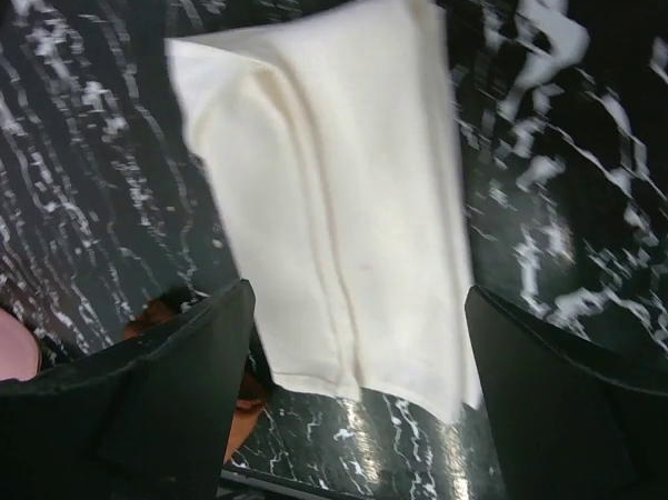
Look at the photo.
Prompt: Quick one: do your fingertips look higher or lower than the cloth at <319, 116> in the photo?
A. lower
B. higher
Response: A

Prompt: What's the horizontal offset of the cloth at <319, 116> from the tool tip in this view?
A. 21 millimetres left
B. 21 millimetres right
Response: A

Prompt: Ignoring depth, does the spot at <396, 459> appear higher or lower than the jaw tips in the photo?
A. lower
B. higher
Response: A

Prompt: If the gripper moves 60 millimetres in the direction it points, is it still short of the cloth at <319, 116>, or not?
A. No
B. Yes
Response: B

